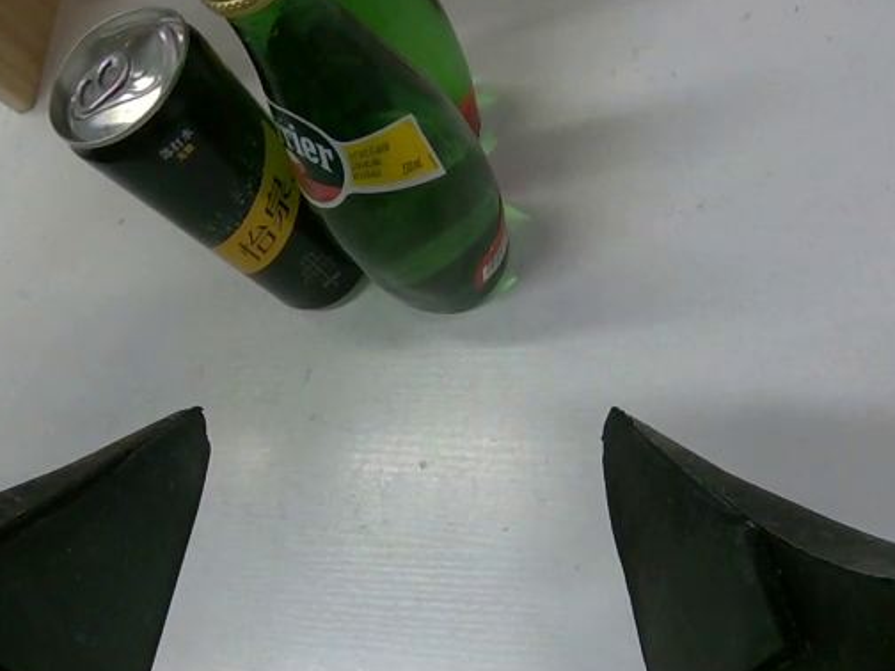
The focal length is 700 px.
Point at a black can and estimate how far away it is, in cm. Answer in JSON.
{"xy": [146, 105], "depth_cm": 21.6}
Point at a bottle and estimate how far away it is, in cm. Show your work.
Position in the image: (389, 162)
Edges: (287, 143), (405, 64)
Span in pixels = √((405 − 287)² + (143 − 64)²) = 142 px
True span ≈ 4.3 cm
Distance from the camera = focal length × true span / span in pixels = 700 × 4.3 / 142 = 21.2 cm
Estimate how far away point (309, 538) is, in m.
0.31
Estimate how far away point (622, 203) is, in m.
0.31
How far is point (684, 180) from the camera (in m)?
0.30
